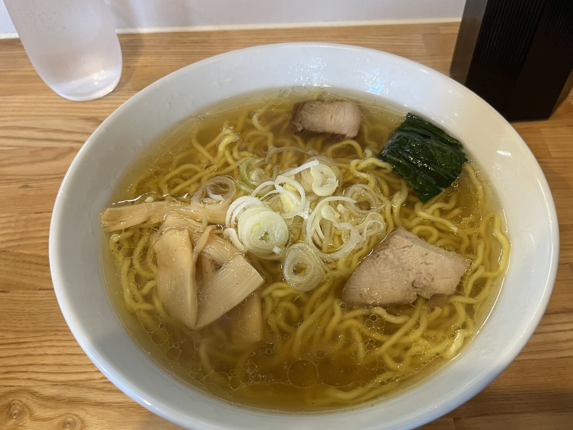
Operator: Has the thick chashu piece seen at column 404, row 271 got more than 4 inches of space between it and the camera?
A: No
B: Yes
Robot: B
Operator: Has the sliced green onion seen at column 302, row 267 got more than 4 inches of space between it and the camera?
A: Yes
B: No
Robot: A
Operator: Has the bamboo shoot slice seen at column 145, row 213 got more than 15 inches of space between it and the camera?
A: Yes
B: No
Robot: B
